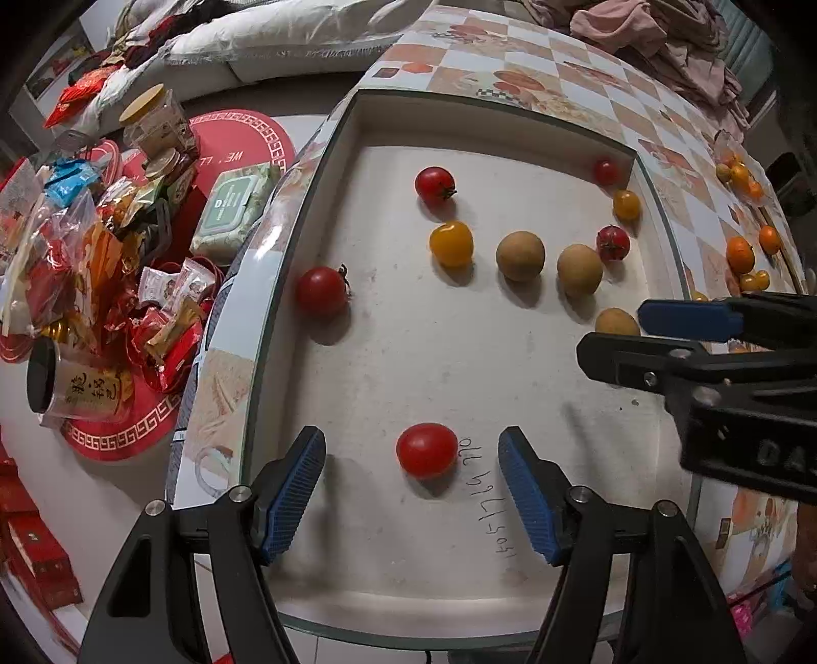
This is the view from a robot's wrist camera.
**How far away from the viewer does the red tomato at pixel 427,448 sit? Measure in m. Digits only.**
0.112

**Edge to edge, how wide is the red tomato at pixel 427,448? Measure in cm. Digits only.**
2.3

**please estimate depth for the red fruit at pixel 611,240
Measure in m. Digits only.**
0.145

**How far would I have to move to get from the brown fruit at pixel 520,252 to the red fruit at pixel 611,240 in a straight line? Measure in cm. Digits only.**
6.7

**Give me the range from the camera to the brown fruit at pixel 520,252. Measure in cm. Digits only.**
13.3

